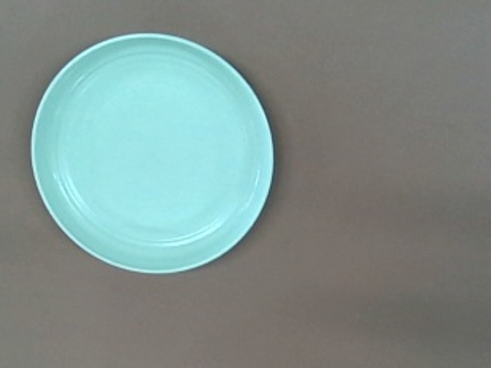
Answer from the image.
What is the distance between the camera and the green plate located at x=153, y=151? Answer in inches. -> 20.6 inches or so.
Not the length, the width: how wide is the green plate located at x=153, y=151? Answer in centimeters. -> Around 19.9 centimeters across.
